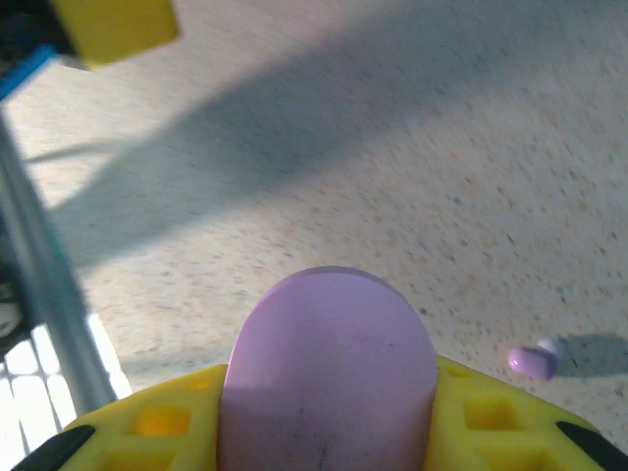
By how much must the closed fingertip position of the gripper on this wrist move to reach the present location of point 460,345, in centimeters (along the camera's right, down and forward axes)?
(7.9, 2.5, 12.0)

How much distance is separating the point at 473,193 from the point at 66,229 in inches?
14.14

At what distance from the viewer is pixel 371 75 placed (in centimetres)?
31.0

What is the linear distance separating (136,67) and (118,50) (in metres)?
0.323

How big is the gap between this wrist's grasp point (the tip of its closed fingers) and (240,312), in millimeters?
182

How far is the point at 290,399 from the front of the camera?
70 mm

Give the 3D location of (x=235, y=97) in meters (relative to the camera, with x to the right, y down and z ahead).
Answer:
(-0.074, -0.131, 0.354)

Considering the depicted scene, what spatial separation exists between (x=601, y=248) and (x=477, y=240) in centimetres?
6.3

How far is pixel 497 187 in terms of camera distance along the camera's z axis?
0.239 metres

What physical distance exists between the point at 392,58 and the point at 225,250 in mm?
203

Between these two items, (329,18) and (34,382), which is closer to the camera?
(34,382)

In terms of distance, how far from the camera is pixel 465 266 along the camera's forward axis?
22.8cm

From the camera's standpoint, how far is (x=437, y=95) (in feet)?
0.922

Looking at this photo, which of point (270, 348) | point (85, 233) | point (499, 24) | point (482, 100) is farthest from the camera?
point (85, 233)

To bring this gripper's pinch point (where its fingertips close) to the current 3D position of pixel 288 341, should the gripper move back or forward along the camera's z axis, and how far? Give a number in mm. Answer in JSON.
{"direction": "back", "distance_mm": 22}

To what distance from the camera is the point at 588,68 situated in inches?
9.84

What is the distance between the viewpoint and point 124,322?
296 millimetres

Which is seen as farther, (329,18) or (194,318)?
(329,18)

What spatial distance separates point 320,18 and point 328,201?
0.647ft

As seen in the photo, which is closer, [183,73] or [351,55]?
[351,55]

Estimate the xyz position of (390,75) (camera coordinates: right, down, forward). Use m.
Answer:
(0.059, -0.130, 0.303)

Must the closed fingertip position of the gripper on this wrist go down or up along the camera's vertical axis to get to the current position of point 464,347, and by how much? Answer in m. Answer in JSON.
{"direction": "down", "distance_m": 0.025}

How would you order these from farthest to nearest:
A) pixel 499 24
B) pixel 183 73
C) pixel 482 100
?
pixel 183 73 → pixel 499 24 → pixel 482 100

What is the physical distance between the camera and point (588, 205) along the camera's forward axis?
218 millimetres

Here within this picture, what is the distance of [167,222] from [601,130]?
31.6cm

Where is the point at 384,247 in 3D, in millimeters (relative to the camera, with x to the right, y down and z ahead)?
(45, 5, 249)

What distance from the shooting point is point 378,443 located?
6.9cm
